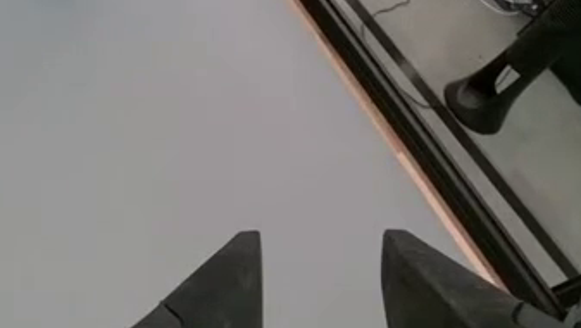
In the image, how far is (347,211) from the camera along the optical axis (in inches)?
16.87

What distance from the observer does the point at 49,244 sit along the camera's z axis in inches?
12.31

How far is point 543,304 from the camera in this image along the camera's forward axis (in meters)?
0.45

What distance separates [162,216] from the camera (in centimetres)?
35.6

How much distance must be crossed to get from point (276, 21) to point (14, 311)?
1.124ft

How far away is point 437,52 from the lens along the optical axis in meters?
2.58

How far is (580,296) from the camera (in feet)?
1.54

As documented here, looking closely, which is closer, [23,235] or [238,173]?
[23,235]

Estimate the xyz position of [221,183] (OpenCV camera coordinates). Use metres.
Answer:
(-0.049, 0.014, 0.391)

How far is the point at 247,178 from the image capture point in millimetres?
403

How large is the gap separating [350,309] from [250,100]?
18.0 cm

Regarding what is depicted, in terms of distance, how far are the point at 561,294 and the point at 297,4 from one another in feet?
1.17

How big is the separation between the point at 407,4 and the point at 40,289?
2.66 metres

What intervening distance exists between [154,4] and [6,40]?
0.13 metres

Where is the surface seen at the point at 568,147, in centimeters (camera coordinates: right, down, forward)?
(114.7, -6.8, 235.2)

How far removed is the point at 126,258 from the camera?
1.081 feet

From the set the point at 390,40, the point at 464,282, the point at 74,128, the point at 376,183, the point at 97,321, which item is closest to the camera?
the point at 464,282

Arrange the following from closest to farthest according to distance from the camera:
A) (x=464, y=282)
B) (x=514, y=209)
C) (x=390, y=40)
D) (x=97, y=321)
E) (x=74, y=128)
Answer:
(x=464, y=282) → (x=97, y=321) → (x=74, y=128) → (x=514, y=209) → (x=390, y=40)

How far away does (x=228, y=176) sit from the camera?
396mm

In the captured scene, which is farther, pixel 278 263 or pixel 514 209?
pixel 514 209

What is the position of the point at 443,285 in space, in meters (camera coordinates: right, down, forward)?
(0.022, 0.018, 0.081)

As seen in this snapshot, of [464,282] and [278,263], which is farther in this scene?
[278,263]

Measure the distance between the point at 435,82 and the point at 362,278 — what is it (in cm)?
215.1
